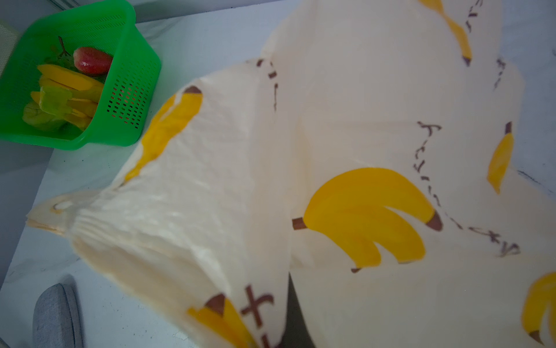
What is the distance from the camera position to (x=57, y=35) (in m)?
0.442

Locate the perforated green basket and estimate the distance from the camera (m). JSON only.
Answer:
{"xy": [132, 75], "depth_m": 0.351}

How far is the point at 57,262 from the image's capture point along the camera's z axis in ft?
1.290

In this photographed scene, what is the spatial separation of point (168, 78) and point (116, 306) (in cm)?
40.1

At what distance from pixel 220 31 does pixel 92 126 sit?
0.904 feet

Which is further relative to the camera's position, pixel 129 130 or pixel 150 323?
pixel 129 130

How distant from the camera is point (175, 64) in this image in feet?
1.340

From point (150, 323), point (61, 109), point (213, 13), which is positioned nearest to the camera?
point (150, 323)

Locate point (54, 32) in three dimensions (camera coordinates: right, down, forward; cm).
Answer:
(-49.3, -28.4, 43.5)

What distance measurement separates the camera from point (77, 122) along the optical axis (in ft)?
1.218

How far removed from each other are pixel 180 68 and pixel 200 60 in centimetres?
4.9

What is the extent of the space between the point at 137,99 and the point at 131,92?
0.055 feet

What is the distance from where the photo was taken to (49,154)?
0.487m

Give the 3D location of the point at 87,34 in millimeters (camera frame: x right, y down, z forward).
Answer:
(-406, -271, 421)

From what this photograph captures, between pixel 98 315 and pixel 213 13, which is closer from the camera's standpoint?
pixel 98 315

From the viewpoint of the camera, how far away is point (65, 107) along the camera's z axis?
338mm

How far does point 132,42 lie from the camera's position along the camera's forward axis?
13.29 inches

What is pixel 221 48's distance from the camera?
0.379 metres
